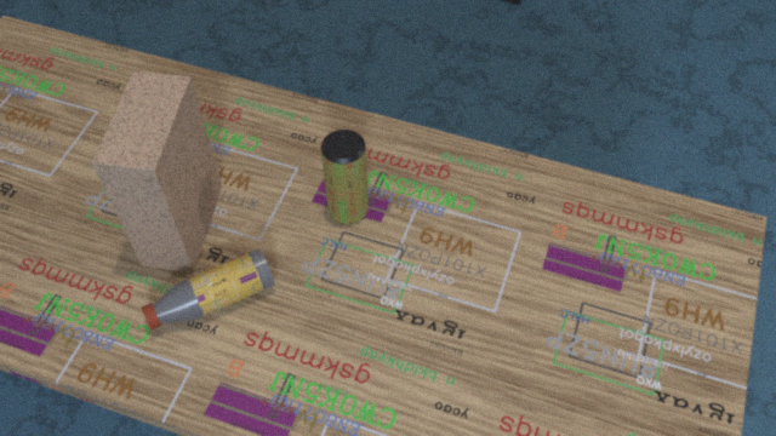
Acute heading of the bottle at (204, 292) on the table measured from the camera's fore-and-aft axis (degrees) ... 63
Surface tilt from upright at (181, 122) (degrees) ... 0
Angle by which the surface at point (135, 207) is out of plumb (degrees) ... 0
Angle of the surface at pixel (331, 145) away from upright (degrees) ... 89
